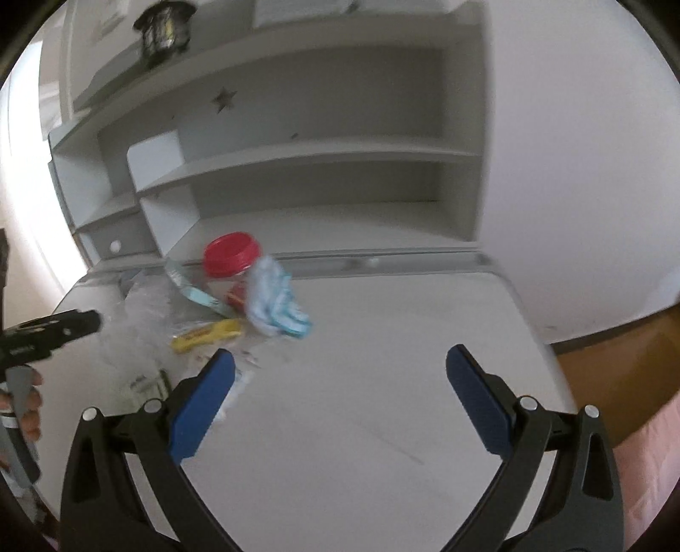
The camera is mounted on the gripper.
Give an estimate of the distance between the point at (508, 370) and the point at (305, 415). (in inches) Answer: About 6.4in.
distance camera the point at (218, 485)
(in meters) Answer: I'd say 0.119m.
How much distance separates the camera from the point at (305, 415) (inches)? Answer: About 6.5in from the camera.
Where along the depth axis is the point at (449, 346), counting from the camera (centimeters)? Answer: Looks like 20.0cm.
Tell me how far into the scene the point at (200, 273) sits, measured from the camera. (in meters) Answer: Around 0.319m.
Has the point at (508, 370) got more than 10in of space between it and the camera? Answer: No
